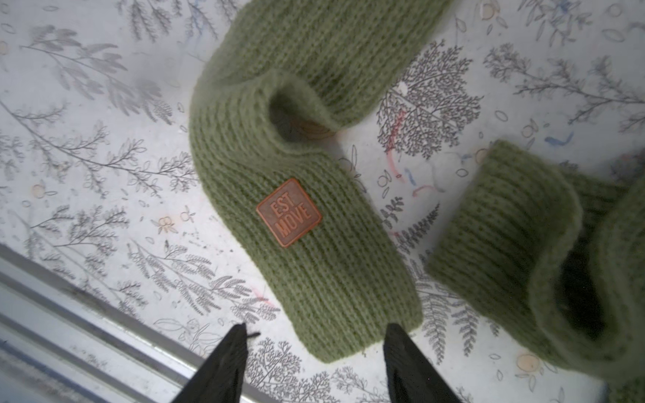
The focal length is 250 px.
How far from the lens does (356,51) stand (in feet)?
0.450

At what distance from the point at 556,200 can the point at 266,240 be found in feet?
0.494

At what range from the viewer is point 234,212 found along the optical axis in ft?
0.505

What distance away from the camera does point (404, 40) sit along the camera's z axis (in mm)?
136

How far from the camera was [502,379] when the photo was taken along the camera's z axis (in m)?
0.163

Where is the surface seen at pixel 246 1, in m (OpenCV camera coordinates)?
(-0.045, -0.110, 0.143)

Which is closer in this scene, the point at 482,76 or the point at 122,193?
the point at 482,76

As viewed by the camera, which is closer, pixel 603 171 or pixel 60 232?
pixel 603 171

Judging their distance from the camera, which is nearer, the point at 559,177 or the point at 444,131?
the point at 559,177

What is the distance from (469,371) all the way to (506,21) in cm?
19.4

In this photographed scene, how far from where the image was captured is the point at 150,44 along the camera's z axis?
15.0cm

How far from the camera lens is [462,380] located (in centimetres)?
16.5

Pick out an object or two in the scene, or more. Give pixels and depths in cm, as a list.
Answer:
- square brown tag (289,212): 15.1 cm

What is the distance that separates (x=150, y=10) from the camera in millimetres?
147

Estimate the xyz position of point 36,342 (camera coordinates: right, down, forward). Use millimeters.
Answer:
(-219, 101, 186)

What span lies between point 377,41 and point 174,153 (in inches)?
5.48

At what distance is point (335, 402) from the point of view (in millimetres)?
175
